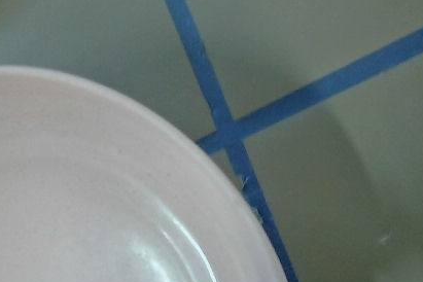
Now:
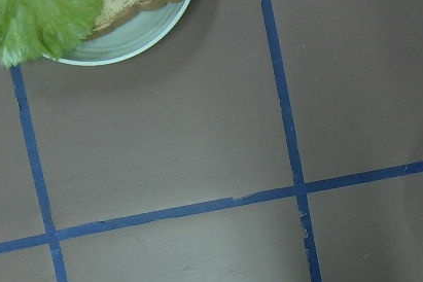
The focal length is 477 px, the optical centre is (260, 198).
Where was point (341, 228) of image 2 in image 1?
[320, 193]
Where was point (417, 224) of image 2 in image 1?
out of view
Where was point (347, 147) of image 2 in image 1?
[294, 29]
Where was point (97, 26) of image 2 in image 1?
out of view
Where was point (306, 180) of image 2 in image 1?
[233, 116]
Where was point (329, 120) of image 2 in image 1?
out of view
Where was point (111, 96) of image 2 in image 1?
out of view
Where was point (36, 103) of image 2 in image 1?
out of view
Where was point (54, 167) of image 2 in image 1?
out of view
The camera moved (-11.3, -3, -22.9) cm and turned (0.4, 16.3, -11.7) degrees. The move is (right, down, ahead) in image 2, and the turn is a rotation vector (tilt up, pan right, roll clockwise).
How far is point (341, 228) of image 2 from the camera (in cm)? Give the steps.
Match in image 1: (320, 193)
Lens distortion: small
Without the rotation = (320, 193) rotated by (-0.4, -16.3, 11.7) degrees = (184, 195)
Parallax in x = 184 − 341 = -157 px
Pixels from centre = 184 − 260 = -76 px
Depth = (focal length × move right − pixels from centre × move ahead) ÷ parallax = (477 × (-11.3) − (-76) × (-22.9)) ÷ (-157) = (-5390.1 − 1740.4) ÷ (-157) = -7130.5 ÷ (-157) = 45.4 cm
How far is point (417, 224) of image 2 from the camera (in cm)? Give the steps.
Match in image 1: out of view, so can't triangulate
Depth by eye ≈ 45.4 cm
